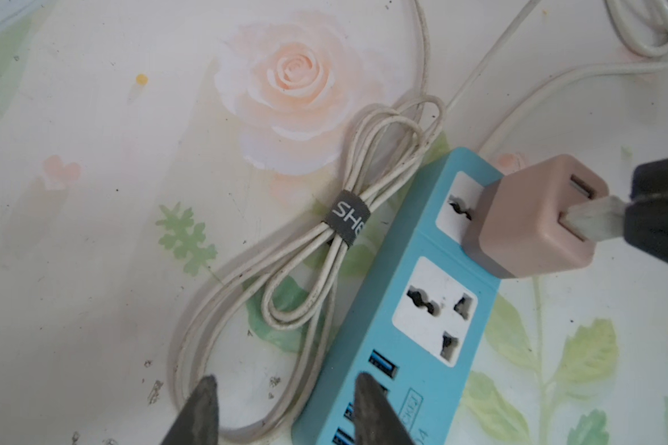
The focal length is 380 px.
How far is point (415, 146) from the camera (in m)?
0.226
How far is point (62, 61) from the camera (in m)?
0.198
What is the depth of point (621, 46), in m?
0.306
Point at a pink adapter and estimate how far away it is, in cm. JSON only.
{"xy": [536, 220], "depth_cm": 14.8}
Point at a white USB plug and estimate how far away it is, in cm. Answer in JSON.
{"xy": [596, 212], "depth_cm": 13.7}
